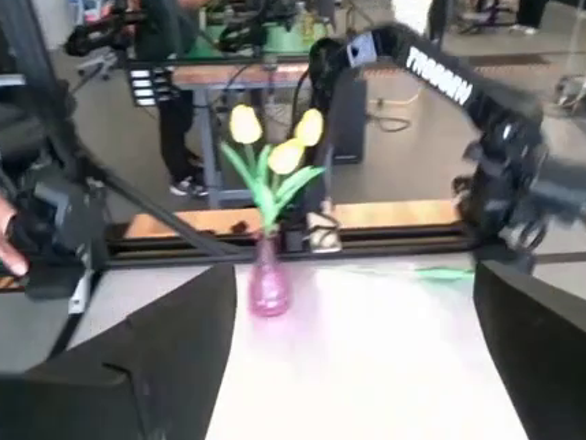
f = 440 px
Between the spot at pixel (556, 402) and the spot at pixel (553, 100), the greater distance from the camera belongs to the spot at pixel (553, 100).
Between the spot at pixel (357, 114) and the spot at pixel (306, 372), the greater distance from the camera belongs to the spot at pixel (357, 114).
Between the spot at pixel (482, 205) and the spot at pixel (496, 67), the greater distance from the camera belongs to the spot at pixel (496, 67).
